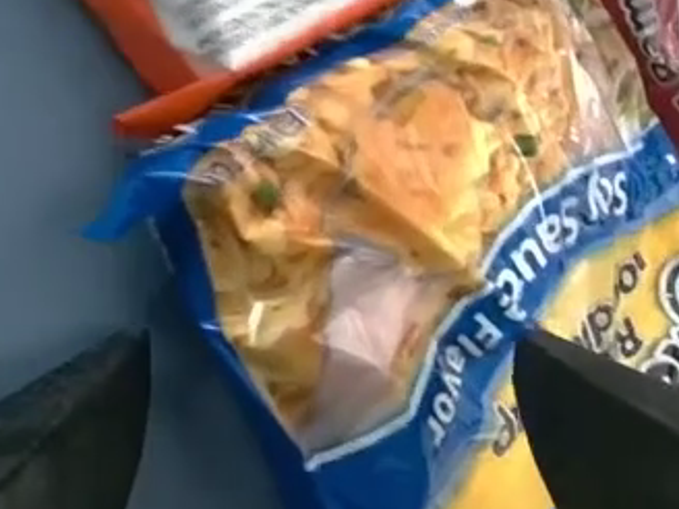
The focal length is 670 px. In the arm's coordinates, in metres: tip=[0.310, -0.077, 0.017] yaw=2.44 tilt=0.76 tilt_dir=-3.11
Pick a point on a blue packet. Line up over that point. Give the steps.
Blue packet: at (437, 276)
Going straight down, the gripper lands at: (336, 356)
Offset right in the image ≈ 0.014 m
Offset up in the image ≈ 0.013 m
Image right, in the arm's axes = (cos(yaw), sin(yaw)) = (cos(2.44), sin(2.44)) = (-0.764, 0.645)
Image up, in the arm's axes = (-sin(yaw), cos(yaw)) = (-0.645, -0.764)
Move = offset right · image right + offset up · image up = 0.014 · (-0.764, 0.645) + 0.013 · (-0.645, -0.764) = (-0.019, -0.001) m
Target = tip + move = (0.310, -0.077) + (-0.019, -0.001) = (0.291, -0.078) m
Length of the move = √((-0.019)² + (-0.001)²) = 0.019 m
Lined up before the move (within 0.02 m)? 0.019 < 0.02, so yes
